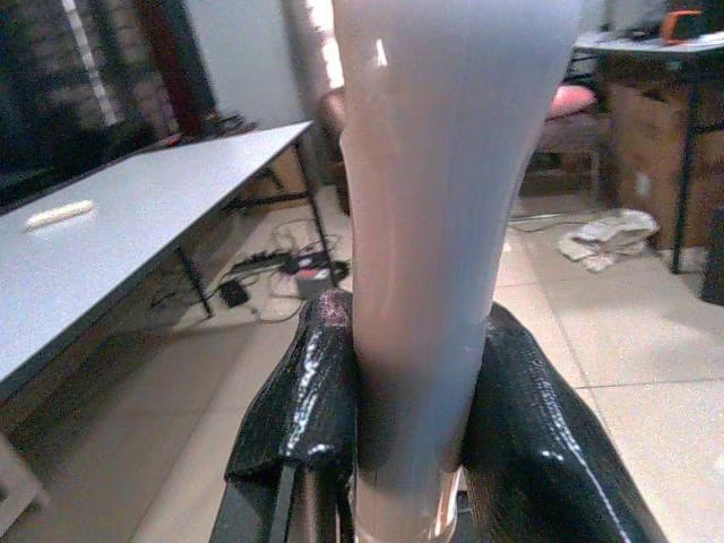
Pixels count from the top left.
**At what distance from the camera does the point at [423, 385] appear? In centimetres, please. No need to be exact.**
approx. 7 centimetres

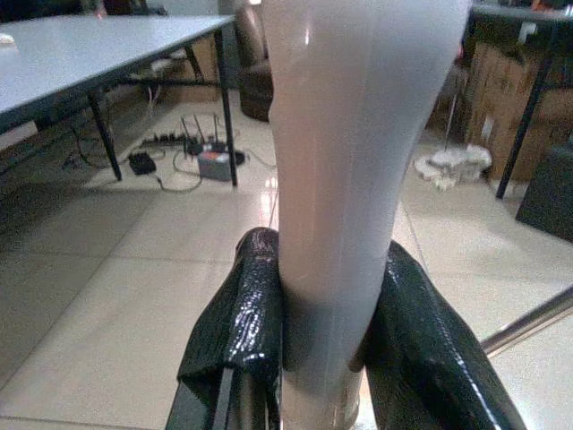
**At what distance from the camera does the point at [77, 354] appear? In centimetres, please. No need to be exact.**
approx. 87 centimetres

